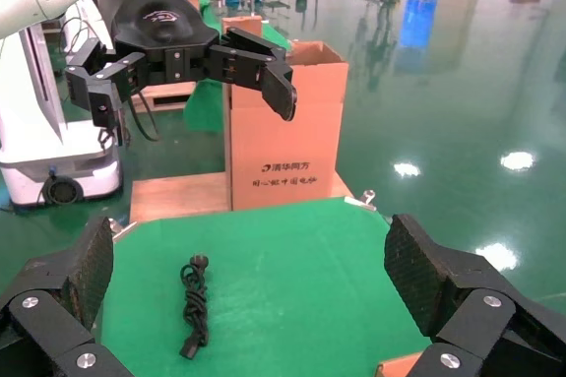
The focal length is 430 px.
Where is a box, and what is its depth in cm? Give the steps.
Location: (281, 153)
Edges: (227, 126), (340, 124)
Span in pixels = √((340 - 227)² + (126 - 124)²) = 113 px
Real span ≈ 43.0 cm
Depth = focal length · real span / span in pixels = 430 · 43.0 / 113 = 163.6 cm
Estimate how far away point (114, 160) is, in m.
2.286
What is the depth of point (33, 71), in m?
2.016
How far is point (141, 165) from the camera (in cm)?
259.5
